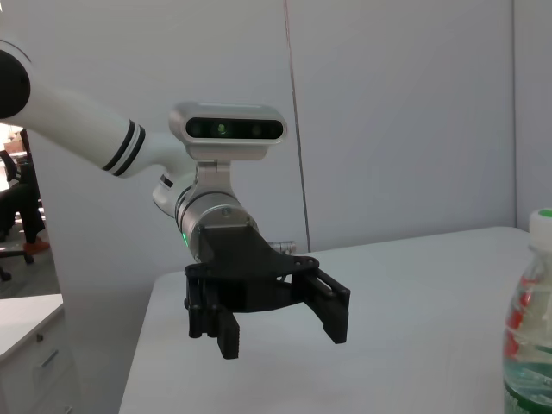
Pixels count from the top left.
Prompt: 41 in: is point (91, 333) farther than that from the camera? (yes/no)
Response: no

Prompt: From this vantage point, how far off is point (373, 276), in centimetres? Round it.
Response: 71 cm

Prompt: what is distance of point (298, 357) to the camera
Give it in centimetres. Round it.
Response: 51 cm

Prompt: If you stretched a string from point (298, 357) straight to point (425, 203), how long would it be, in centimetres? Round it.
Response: 45 cm

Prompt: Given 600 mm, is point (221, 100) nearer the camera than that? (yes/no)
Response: no

